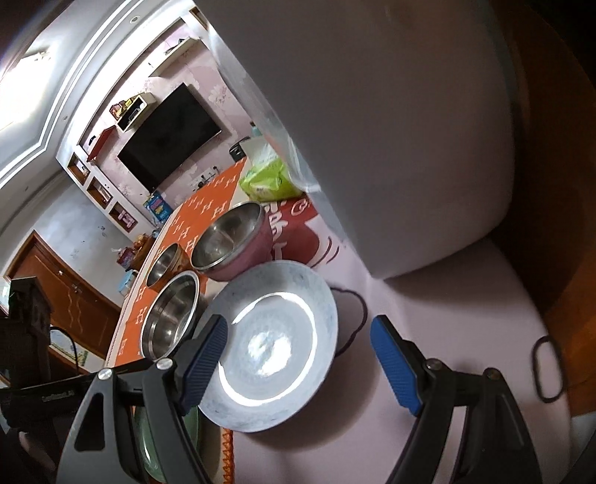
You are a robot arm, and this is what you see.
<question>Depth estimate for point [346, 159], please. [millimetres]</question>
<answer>~105 mm</answer>
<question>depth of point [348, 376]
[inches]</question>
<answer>~6.3 in</answer>
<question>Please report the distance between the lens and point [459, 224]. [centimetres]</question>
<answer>~13.6 cm</answer>
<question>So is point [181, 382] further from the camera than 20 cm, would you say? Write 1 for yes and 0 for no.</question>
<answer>0</answer>
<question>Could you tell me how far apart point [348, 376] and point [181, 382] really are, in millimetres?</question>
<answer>~136 mm</answer>
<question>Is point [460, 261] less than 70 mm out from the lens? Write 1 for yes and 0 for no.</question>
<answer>0</answer>
